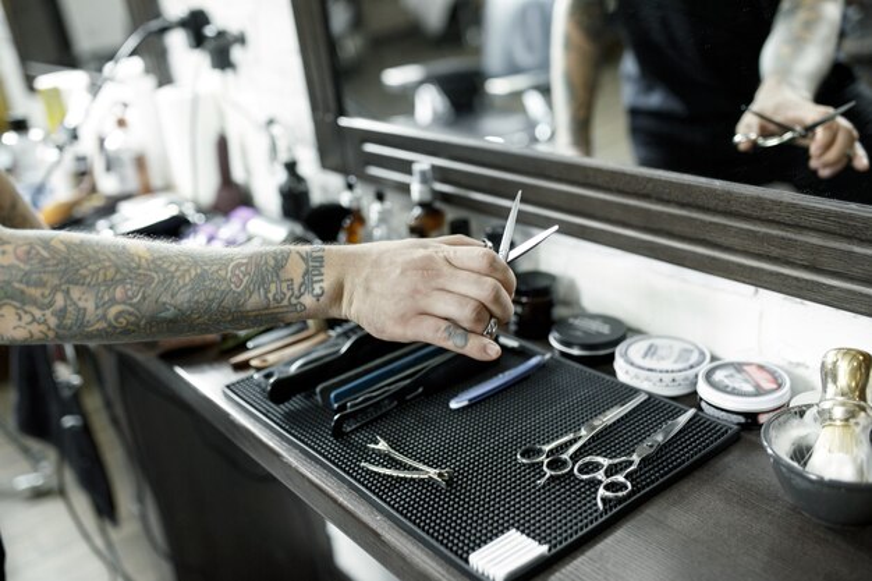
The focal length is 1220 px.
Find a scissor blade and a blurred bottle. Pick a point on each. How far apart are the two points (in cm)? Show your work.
Scissor blade: at (510, 227), depth: about 112.4 cm
Blurred bottle: at (287, 174), depth: about 166.9 cm
Gap across the image: about 28.9 cm
Depth gap = 166.9 - 112.4 = 54.5 cm
Distance = sqrt(gap across the image^2 + depth gap^2) = sqrt(28.9^2 + 54.5^2) = 61.7 cm
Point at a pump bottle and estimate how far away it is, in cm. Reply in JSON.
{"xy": [424, 205], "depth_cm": 141.7}
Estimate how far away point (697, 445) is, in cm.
108.6
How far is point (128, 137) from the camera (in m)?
2.032
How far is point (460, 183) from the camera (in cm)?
144.4
